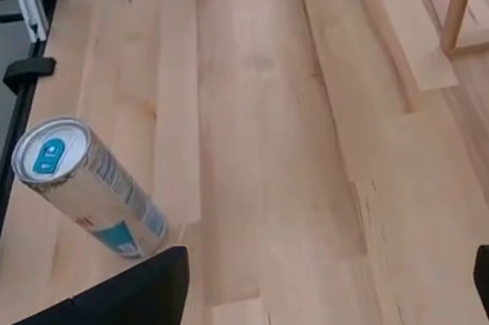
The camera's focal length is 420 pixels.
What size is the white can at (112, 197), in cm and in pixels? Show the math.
Actual size ≈ 13.5 cm
Edges: (27, 133), (163, 236)
Size in pixels = √((163 − 27)² + (236 − 133)²) = 171 px
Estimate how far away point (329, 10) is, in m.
0.507
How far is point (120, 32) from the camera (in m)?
0.529
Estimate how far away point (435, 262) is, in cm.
33.9
